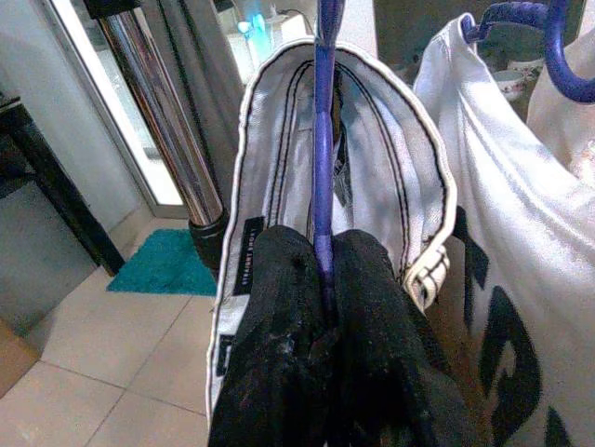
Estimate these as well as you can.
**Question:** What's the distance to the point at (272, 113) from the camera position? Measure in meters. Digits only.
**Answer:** 0.151

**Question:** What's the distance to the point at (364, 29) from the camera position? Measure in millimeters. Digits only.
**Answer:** 521

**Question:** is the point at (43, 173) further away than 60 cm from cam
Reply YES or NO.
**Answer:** YES

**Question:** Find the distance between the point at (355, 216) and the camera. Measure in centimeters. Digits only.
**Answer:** 15.3

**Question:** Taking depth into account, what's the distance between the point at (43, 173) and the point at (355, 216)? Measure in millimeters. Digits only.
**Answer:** 1361

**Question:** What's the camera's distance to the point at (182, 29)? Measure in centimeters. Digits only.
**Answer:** 83.6

